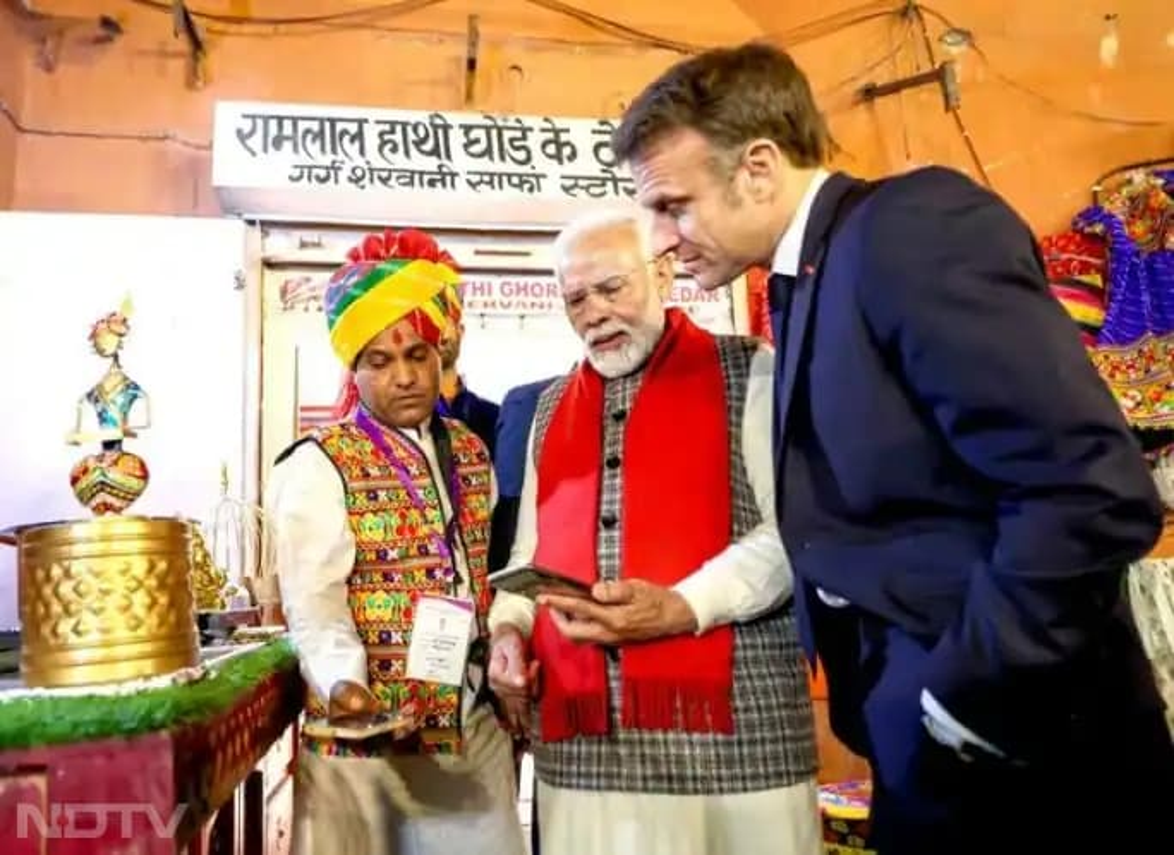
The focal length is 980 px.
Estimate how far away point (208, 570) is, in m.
1.983
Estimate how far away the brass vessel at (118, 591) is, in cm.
110.9
